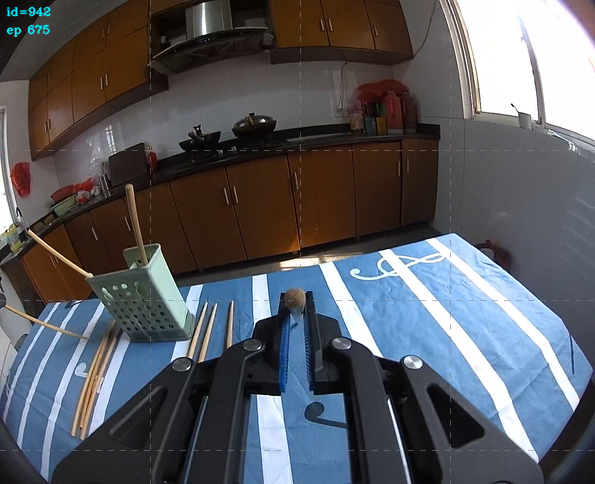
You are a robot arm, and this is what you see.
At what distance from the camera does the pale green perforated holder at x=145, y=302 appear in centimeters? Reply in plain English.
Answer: Around 26 cm.
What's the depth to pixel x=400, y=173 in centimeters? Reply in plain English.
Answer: It's about 148 cm away.
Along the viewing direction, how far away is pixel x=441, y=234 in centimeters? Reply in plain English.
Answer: Maybe 163 cm.
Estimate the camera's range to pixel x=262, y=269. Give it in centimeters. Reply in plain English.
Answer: Somewhere near 157 cm.
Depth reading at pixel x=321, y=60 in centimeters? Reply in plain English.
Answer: That's 151 cm.
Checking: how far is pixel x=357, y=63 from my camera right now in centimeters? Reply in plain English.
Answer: It's about 154 cm away.
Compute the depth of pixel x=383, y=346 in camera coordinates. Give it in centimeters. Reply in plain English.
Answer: Depth: 27 cm.
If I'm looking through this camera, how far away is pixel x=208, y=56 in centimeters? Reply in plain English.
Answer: It's roughly 119 cm from the lens.
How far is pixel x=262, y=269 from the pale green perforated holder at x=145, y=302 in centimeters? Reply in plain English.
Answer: It's about 132 cm.
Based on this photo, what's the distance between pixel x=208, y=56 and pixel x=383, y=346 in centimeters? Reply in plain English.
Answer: About 194 cm, straight-line.
